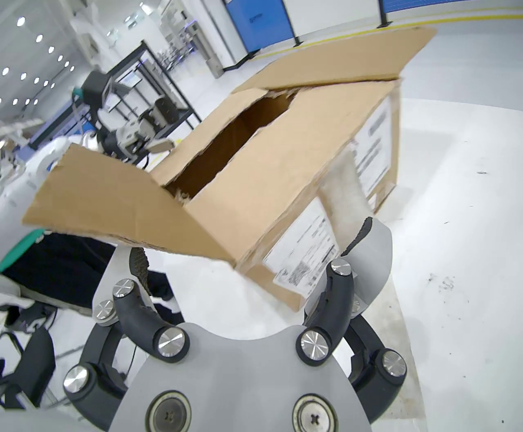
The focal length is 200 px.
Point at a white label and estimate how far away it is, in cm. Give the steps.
Pixel: (307, 246)
Edge pixels: (279, 285), (329, 222)
Apparent span = sqrt((329 - 279)**2 + (285 - 222)**2) = 80 px
Physical span ~ 8.5 cm
Depth = focal length * physical span / apparent span = 200 * 8.5 / 80 = 21.2 cm
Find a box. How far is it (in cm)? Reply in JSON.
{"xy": [262, 189], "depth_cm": 19.1}
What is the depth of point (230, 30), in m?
3.56
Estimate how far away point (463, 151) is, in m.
0.26
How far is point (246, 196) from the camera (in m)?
0.20
